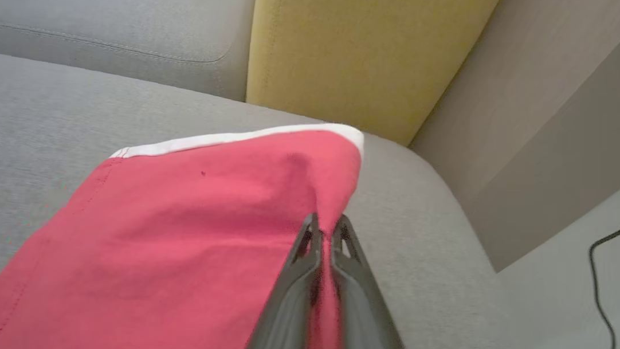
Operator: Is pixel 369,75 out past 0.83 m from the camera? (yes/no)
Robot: no
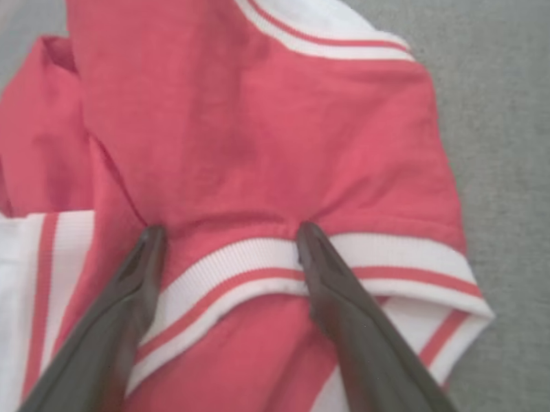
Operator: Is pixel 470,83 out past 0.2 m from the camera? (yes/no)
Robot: no
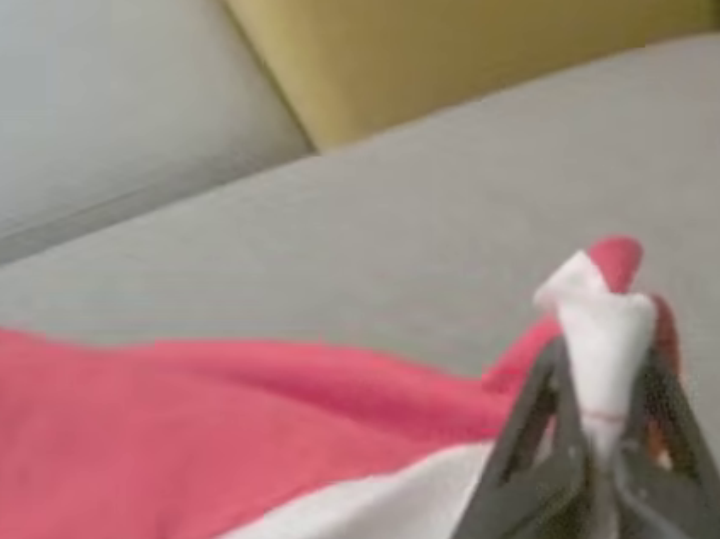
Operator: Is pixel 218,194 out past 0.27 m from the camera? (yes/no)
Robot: yes
